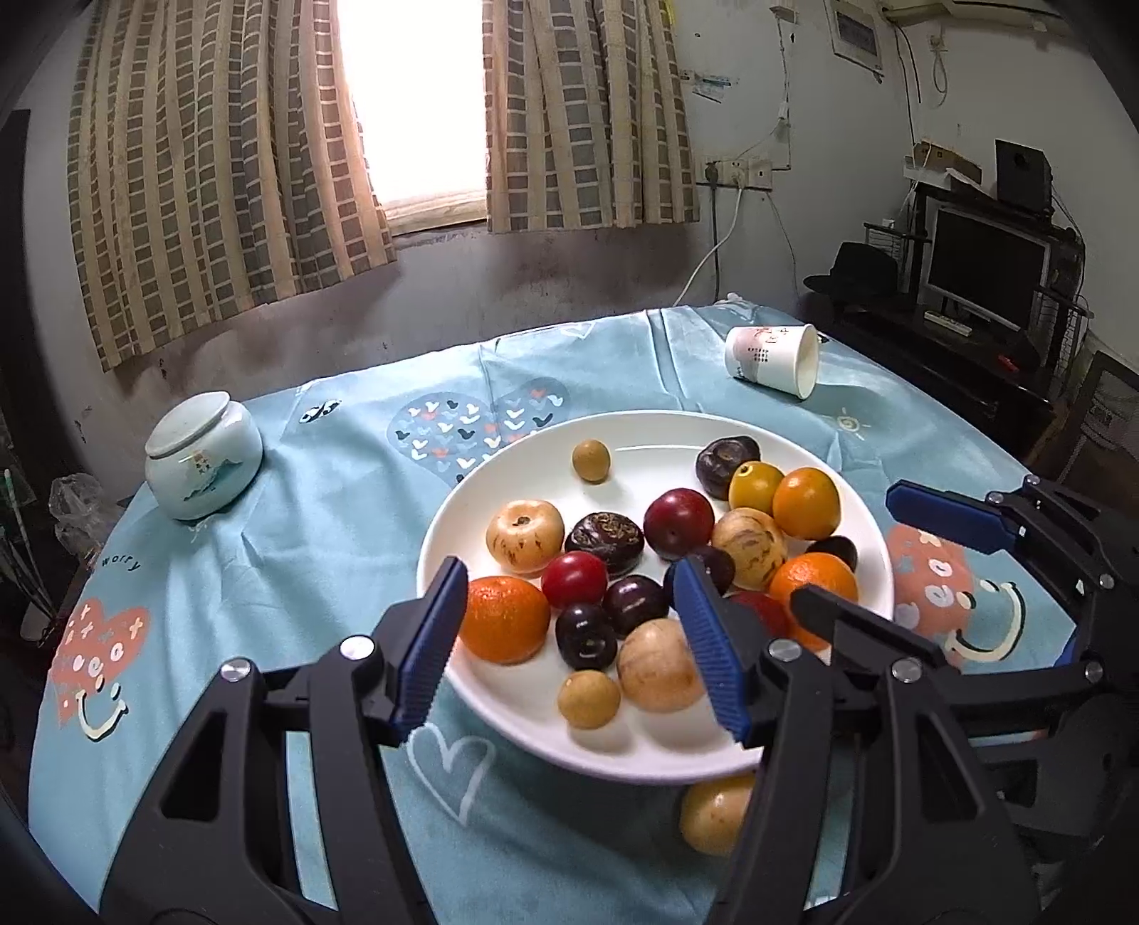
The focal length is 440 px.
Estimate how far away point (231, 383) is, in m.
0.846
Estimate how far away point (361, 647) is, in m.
0.074
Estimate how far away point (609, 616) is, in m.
0.184
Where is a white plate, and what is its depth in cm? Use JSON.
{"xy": [654, 447], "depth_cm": 31.4}
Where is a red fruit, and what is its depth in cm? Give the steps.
Position in the image: (682, 518)
Opposite edges: (646, 540), (710, 504)
Size in the image = √((710 − 646)² + (540 − 504)²) = 73 px
Real size ≈ 4.0 cm
Depth = focal length × real size / size in the image = 440 × 4.0 / 73 = 24.1 cm
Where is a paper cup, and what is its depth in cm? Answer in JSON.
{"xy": [777, 358], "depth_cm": 36.3}
